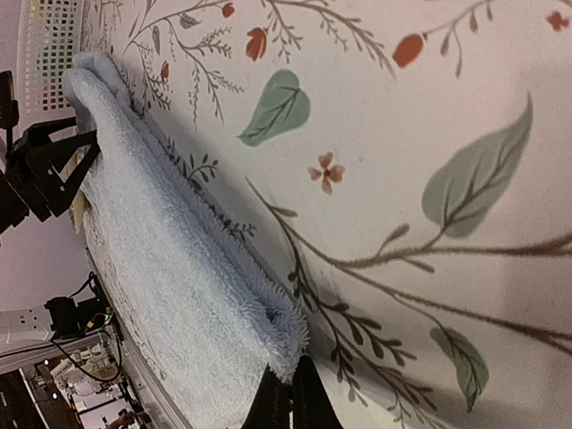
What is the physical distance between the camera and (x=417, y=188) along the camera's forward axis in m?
0.063

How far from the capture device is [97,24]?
0.264m

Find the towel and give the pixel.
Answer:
(170,268)

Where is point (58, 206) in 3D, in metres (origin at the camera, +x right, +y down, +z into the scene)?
(-0.214, -0.006, 0.229)

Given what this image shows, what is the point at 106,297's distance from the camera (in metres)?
0.551

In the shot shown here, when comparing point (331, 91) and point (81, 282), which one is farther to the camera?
point (81, 282)

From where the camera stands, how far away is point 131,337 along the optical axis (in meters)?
0.414

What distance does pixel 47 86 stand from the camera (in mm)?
333

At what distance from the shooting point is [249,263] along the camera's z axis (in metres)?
0.113

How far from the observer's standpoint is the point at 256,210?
10.6 cm

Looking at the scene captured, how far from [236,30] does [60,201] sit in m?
0.243

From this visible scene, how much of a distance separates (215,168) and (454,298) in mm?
97

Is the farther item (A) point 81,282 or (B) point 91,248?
(A) point 81,282

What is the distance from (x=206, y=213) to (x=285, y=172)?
53 mm

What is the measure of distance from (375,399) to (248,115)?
0.337 feet

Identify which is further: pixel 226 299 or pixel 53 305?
pixel 53 305

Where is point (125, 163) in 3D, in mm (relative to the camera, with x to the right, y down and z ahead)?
(-94, -29, 159)

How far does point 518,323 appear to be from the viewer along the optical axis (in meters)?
0.049
